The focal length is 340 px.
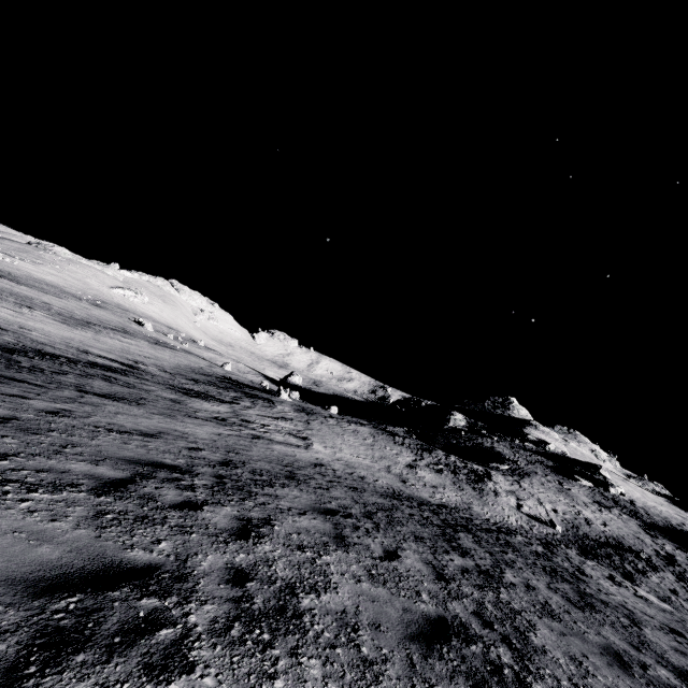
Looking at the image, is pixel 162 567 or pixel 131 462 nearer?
pixel 162 567

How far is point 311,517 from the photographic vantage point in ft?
24.6

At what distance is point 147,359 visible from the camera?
28.2 m

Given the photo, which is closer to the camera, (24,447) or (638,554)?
(24,447)

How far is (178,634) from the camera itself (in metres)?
2.94

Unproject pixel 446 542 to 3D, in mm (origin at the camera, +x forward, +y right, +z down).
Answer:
(9758, 2912, 5626)

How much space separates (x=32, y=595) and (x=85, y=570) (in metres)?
0.53

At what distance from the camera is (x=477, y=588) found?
693cm

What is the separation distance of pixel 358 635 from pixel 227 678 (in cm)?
175

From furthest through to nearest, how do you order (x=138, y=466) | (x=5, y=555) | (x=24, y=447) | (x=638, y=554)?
(x=638, y=554) → (x=138, y=466) → (x=24, y=447) → (x=5, y=555)

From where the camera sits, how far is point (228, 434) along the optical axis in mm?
13891

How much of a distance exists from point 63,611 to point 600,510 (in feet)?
128

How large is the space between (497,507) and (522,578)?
13908 mm

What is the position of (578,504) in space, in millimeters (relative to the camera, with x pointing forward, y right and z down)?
(29484, 20132, 13775)

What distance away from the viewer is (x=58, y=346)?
17609 millimetres

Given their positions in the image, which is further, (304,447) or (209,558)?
(304,447)

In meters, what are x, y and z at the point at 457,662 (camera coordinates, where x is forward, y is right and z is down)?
(4.07, 1.34, 3.78)

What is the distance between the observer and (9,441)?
18.2 feet

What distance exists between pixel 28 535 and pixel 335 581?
374 centimetres

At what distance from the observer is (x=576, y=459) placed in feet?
168

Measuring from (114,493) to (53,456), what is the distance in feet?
4.83

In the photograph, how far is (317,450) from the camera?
19.1 m

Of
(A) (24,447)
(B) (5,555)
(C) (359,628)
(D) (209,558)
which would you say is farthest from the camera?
(A) (24,447)
